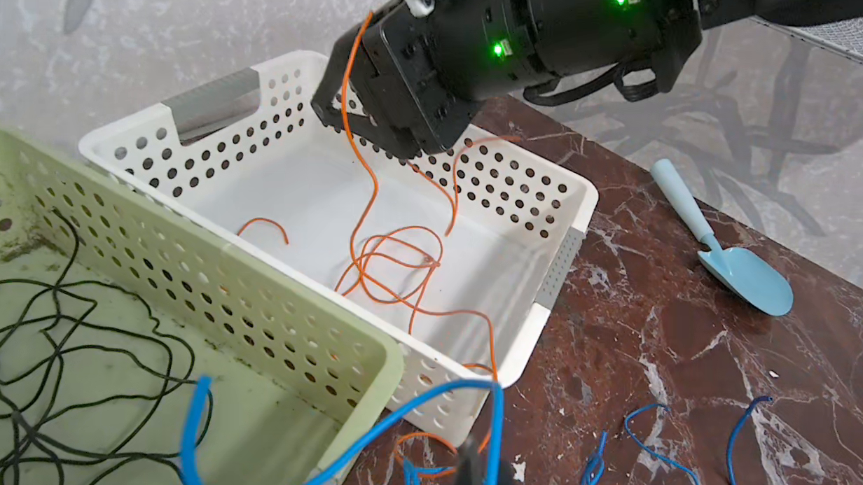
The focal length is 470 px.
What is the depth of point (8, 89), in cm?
34.8
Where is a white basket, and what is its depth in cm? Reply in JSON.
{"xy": [274, 166], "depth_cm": 42.7}
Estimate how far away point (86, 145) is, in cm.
28.4
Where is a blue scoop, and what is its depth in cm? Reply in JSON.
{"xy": [746, 274], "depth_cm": 46.6}
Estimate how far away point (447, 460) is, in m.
0.282
